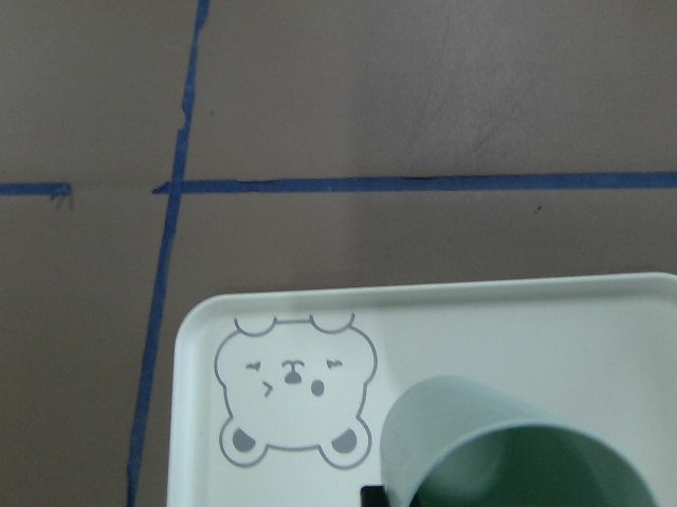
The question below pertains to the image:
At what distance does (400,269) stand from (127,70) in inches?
10.42

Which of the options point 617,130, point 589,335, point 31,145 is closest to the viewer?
point 589,335

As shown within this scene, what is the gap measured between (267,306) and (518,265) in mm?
156

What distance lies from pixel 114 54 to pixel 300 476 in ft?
1.12

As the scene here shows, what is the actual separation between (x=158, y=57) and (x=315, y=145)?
15.2 centimetres

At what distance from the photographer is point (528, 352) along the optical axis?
10.87 inches

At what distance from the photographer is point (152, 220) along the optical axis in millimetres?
346

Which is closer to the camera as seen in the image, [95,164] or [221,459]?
[221,459]

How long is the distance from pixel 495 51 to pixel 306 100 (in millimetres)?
130

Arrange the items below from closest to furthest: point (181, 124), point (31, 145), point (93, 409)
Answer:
point (93, 409) → point (181, 124) → point (31, 145)

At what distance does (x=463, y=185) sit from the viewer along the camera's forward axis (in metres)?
0.30

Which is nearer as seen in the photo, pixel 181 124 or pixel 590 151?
pixel 590 151

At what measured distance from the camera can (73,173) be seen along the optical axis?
14.51 inches

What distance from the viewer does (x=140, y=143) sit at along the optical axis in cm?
36.2

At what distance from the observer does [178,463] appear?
29.7 cm

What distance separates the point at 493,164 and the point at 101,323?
28.2 cm

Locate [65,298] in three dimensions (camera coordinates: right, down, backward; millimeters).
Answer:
(-195, 33, -347)

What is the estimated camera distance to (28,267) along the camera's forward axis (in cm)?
35.8

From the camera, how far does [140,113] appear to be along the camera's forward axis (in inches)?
14.50

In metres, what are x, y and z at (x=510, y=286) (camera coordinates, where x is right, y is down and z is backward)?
(0.099, 0.020, -0.283)

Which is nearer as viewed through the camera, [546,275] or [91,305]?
[546,275]

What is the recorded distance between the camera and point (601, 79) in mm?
302

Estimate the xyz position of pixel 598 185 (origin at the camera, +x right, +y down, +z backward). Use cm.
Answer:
(15.3, -3.9, -28.9)
